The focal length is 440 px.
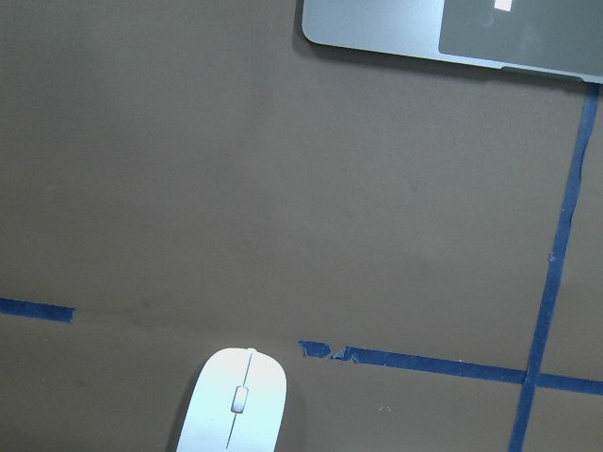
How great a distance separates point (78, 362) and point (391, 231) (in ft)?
0.703

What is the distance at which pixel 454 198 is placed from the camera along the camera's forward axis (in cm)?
28.1

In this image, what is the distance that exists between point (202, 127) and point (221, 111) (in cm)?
1.6

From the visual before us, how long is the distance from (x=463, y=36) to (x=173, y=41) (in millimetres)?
178

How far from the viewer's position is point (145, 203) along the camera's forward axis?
27.0 centimetres

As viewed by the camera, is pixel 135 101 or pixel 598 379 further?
pixel 598 379

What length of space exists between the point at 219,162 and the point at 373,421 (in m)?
0.196

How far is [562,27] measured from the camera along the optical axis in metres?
0.275

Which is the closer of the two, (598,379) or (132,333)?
(132,333)

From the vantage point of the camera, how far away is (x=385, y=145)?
0.276 meters

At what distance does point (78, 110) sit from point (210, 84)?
8.1cm

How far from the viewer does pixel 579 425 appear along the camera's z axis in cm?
29.9

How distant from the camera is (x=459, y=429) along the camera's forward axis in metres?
0.294

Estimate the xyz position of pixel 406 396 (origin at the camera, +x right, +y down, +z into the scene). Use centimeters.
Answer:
(6.9, 11.2, 29.0)

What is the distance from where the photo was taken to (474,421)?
29.4 centimetres

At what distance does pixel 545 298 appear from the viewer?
0.290 metres

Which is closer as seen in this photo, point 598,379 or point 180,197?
point 180,197

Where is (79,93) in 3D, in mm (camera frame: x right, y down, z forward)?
(-134, -81, 263)

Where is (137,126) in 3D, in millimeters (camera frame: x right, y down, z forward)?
(-100, -62, 266)

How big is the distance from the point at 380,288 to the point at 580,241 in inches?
5.40

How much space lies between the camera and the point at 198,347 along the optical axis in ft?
0.916
